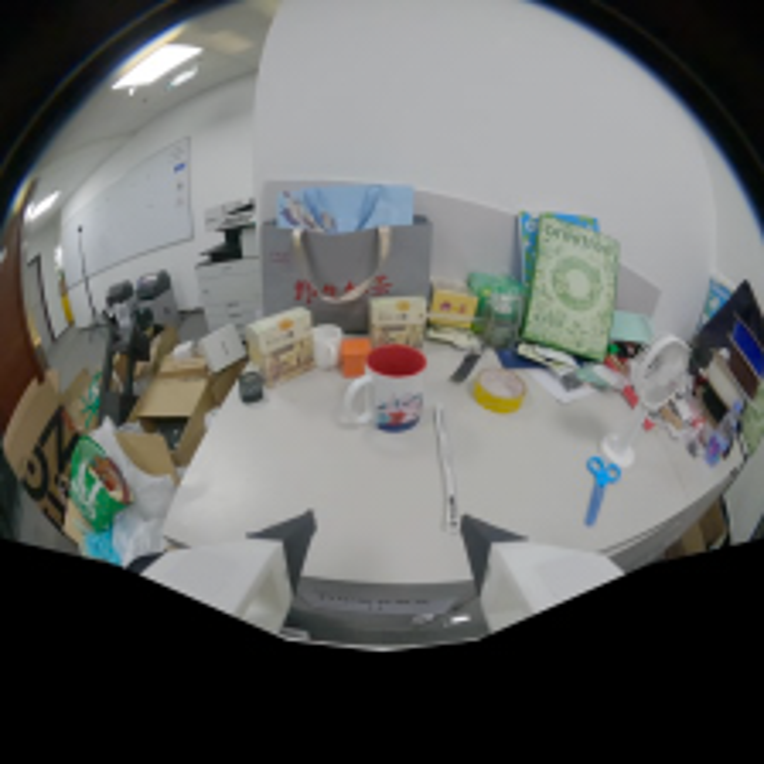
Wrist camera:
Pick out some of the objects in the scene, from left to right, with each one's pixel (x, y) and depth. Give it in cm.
1. cardboard box: [172, 407], 124.6 cm
2. beige box: [281, 346], 45.7 cm
3. white mug: [329, 339], 50.2 cm
4. gray gift bag: [335, 277], 50.5 cm
5. orange box: [353, 349], 49.5 cm
6. beige box: [393, 318], 51.0 cm
7. white mug: [397, 373], 43.7 cm
8. white pen: [451, 520], 29.1 cm
9. yellow tape roll: [499, 390], 47.6 cm
10. green book: [574, 288], 50.7 cm
11. blue scissors: [605, 475], 31.7 cm

